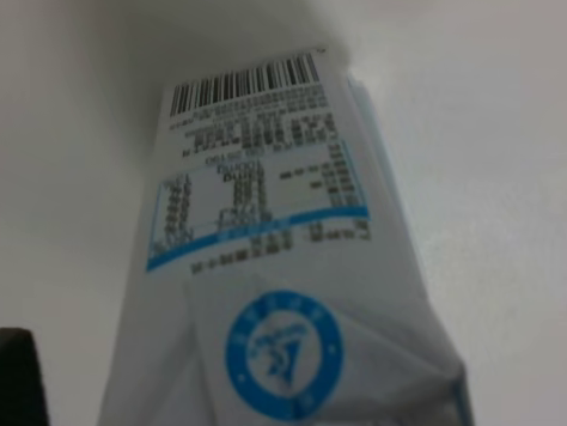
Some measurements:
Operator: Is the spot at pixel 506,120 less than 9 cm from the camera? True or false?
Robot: false
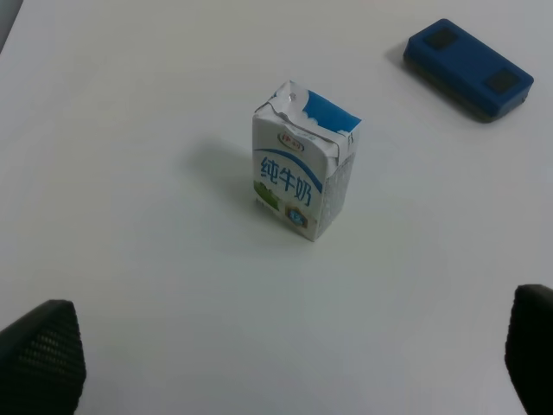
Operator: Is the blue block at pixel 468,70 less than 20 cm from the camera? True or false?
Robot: false
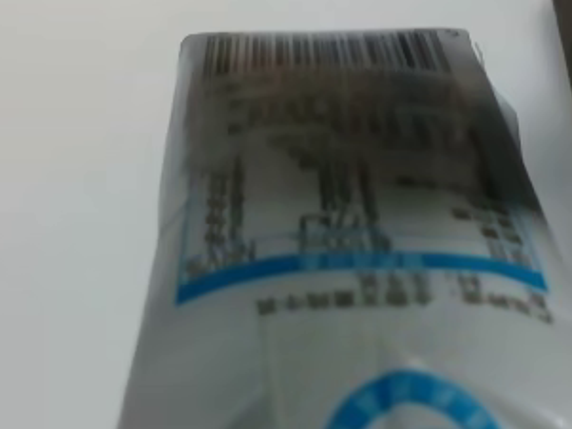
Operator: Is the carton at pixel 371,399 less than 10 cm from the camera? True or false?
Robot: true
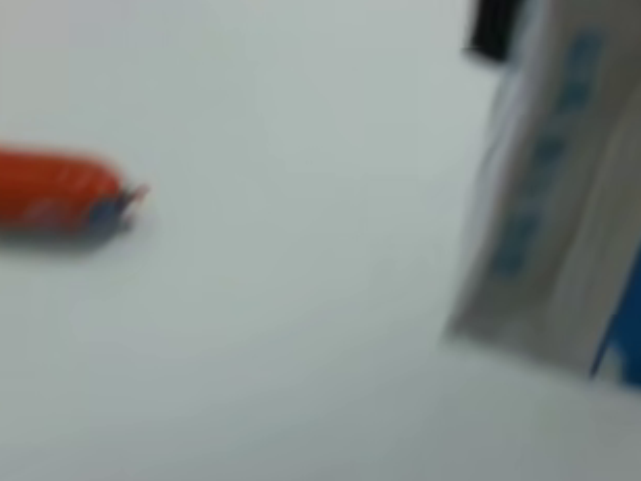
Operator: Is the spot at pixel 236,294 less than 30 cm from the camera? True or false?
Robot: false
